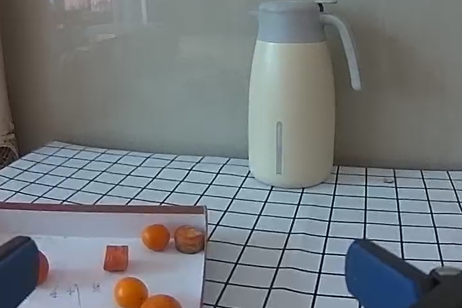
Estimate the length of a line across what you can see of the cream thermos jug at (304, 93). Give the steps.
Real size ≈ 26.9 cm
Edges: (304, 0), (304, 187)
Size in pixels = 187 - 0 = 187 px
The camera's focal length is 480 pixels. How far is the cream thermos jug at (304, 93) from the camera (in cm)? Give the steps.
Distance = focal length × real size / size in pixels = 480 × 26.9 / 187 = 69.0 cm
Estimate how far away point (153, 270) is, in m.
0.51
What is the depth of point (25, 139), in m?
0.99
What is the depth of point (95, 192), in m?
0.71
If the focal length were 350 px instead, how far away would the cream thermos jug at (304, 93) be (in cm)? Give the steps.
Distance = focal length × real size / size in pixels = 350 × 26.9 / 187 = 50.3 cm
